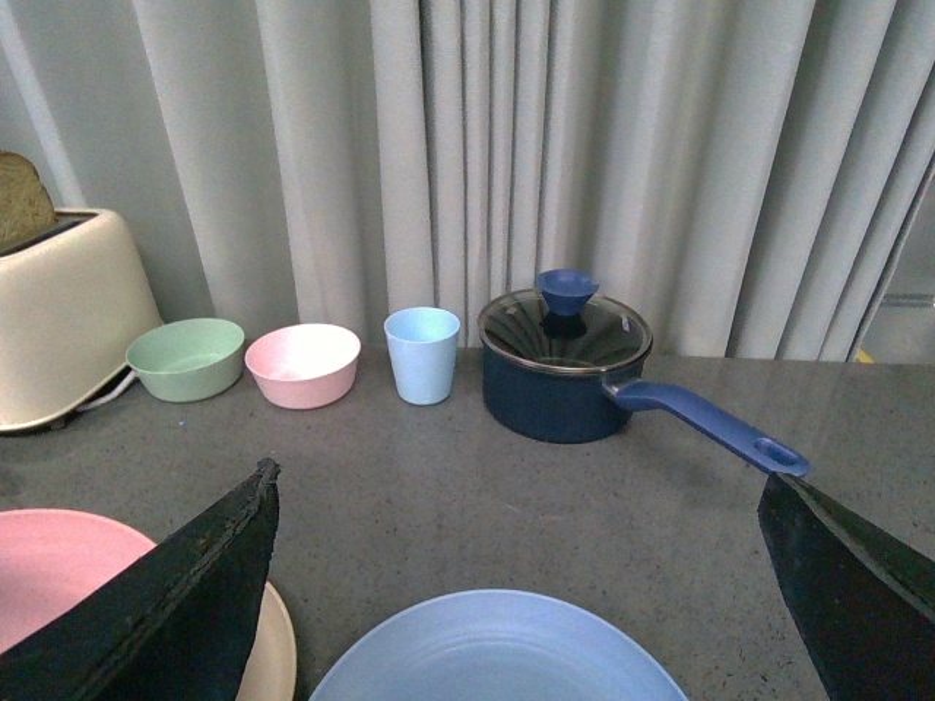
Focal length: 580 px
> Which way does the long blue handle travel if it's shoved outward, away from the photo's middle, right or left?
Right.
> Would a gripper entering from the right border of the photo reach the long blue handle sooner than one entering from the left border?
Yes.
